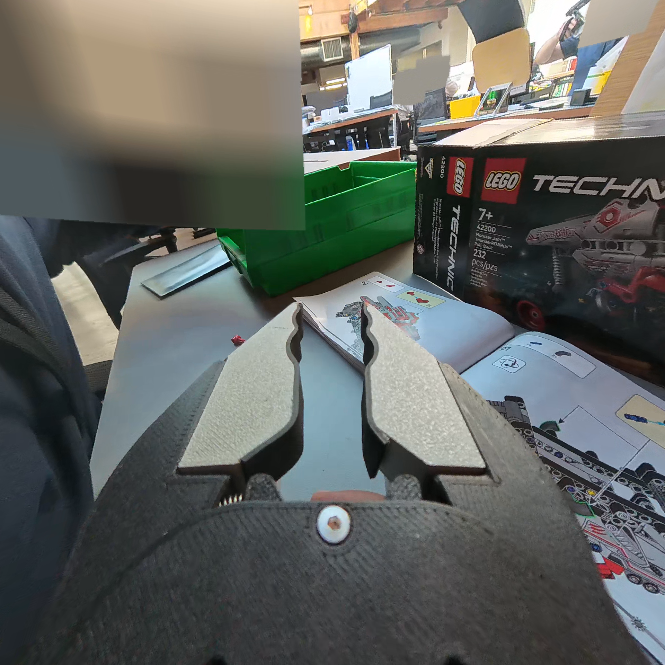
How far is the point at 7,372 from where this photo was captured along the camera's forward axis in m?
0.177

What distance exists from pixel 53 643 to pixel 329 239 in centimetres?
37.1

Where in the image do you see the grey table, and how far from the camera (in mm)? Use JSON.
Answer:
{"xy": [173, 360], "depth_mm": 307}

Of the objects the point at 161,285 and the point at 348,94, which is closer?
the point at 161,285

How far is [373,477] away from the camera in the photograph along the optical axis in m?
0.166

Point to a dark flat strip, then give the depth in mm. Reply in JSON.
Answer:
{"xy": [187, 269], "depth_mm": 507}

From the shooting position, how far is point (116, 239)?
0.417 m

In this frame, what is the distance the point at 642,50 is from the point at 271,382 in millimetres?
400

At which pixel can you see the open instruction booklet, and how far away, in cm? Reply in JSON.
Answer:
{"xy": [468, 324], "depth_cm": 24.3}

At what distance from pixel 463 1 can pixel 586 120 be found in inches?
75.82

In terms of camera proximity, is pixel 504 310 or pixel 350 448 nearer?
pixel 350 448

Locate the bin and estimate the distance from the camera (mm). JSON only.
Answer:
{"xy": [324, 248], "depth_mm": 373}

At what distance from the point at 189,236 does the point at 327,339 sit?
1997 mm

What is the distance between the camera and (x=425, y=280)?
1.127ft

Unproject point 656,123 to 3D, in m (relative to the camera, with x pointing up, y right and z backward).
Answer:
(0.120, 0.187, -0.161)

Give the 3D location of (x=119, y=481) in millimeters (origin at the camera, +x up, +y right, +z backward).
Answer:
(-32, -46, -60)

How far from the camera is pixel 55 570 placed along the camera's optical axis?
0.168 meters

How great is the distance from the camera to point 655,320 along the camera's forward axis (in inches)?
6.69

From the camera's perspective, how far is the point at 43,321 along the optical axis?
22.0 cm

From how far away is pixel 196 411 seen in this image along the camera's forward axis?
2.98 inches

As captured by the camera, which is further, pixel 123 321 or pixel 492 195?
pixel 123 321
